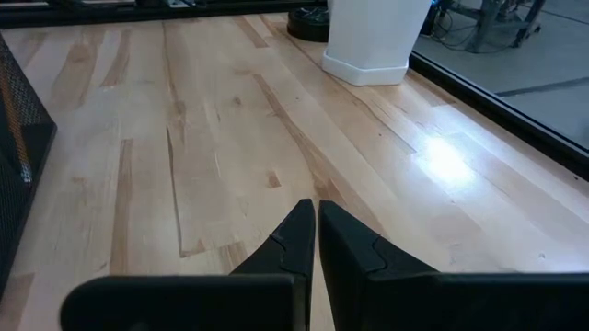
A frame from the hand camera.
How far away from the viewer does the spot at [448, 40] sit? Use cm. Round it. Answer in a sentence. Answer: From the lens, the spot at [448, 40] is about 274 cm away.
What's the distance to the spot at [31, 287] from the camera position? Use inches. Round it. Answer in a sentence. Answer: Looking through the camera, the spot at [31, 287] is about 7 in away.
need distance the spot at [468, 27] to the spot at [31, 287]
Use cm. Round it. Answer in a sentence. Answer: The spot at [31, 287] lies at a distance from the spot at [468, 27] of about 368 cm.
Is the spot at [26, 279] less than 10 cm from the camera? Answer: nope
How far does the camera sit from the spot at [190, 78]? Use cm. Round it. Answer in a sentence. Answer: Seen from the camera, the spot at [190, 78] lies at a depth of 40 cm.
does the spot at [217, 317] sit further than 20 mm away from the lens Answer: yep
